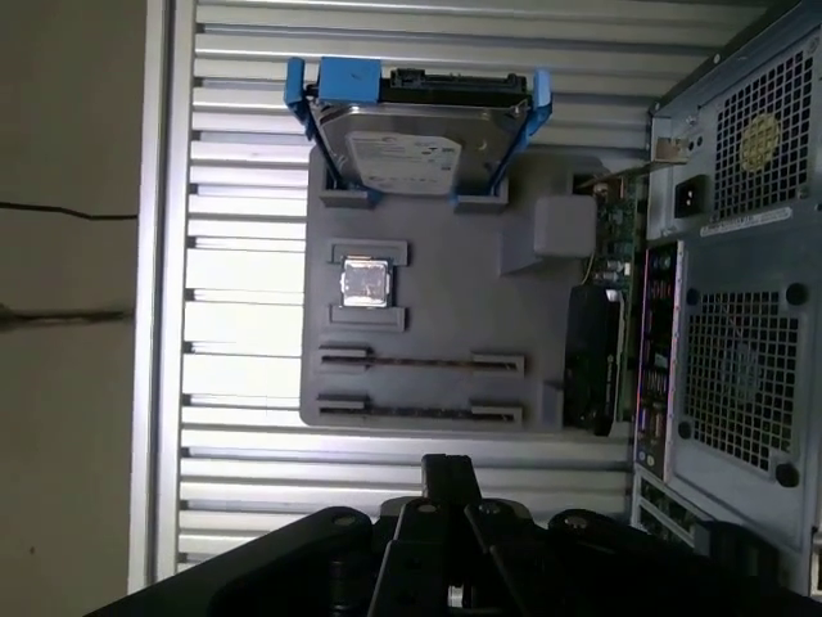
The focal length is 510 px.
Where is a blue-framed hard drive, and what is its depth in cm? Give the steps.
Pixel: (406, 131)
Edges: (303, 124), (528, 139)
Size in pixels = √((528 − 303)² + (139 − 124)²) = 225 px
Actual size ≈ 11.1 cm
Distance from the camera = focal length × actual size / size in pixels = 510 × 11.1 / 225 = 25.2 cm
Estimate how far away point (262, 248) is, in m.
0.38
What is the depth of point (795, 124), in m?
0.25
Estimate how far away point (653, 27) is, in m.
0.38
